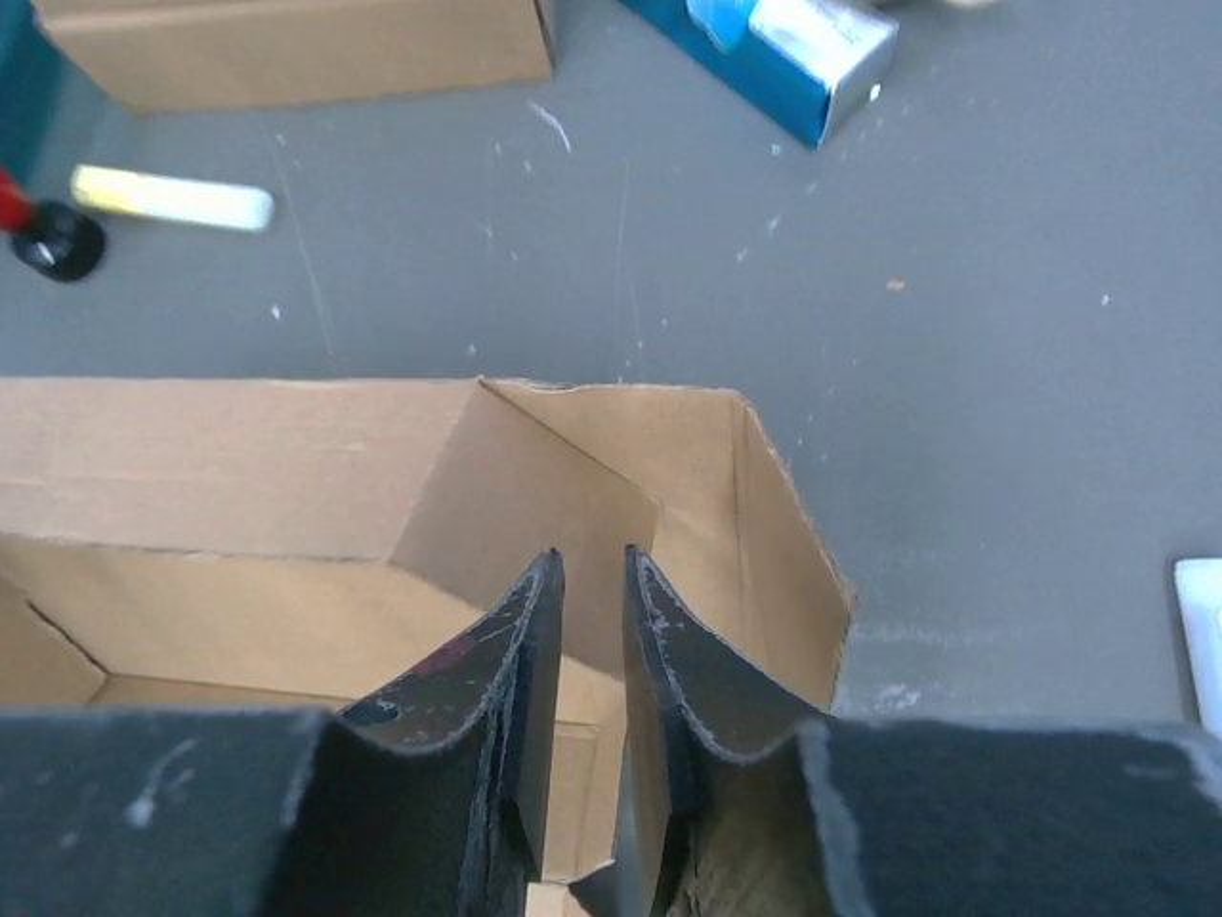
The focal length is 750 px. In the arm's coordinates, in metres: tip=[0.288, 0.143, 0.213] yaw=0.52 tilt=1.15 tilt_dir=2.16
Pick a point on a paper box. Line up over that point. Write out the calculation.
Paper box: pixel (163, 56)
Where the gripper would land: (663, 626)
Gap right in the picture ≈ -0.258 m
Gap up in the picture ≈ 0.296 m
Picture right, in the arm's axes = (cos(yaw), sin(yaw)) = (cos(0.52), sin(0.52)) = (0.868, 0.497)
Picture up, in the arm's axes = (-sin(yaw), cos(yaw)) = (-0.497, 0.868)
Move = gap right · picture right + gap up · picture up = -0.258 · (0.868, 0.497) + 0.296 · (-0.497, 0.868) = (-0.371, 0.129) m
Target = tip + move = (0.288, 0.143) + (-0.371, 0.129) = (-0.083, 0.272) m
Distance to move = √((-0.371)² + 0.129²) = 0.393 m
Lined up already (within 0.02 m)? 0.393 ≥ 0.02, so no
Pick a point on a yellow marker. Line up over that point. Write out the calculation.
Yellow marker: pixel (243, 209)
Where the gripper would land: (663, 626)
Gap right in the picture ≈ -0.222 m
Gap up in the picture ≈ 0.222 m
Picture right, in the arm's axes = (cos(yaw), sin(yaw)) = (cos(0.52), sin(0.52)) = (0.868, 0.497)
Picture up, in the arm's axes = (-sin(yaw), cos(yaw)) = (-0.497, 0.868)
Move = gap right · picture right + gap up · picture up = -0.222 · (0.868, 0.497) + 0.222 · (-0.497, 0.868) = (-0.303, 0.082) m
Target = tip + move = (0.288, 0.143) + (-0.303, 0.082) = (-0.015, 0.225) m
Distance to move = √((-0.303)² + 0.082²) = 0.314 m
Lined up already (within 0.02 m)? 0.314 ≥ 0.02, so no
